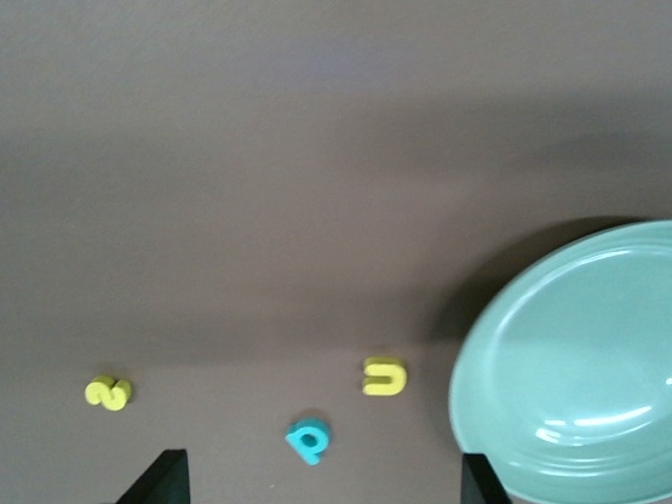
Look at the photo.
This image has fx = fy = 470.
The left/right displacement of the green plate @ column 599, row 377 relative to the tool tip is 6.2 inches right.
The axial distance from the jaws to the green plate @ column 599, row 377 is 4.6 inches.
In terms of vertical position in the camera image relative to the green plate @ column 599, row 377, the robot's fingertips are further down.
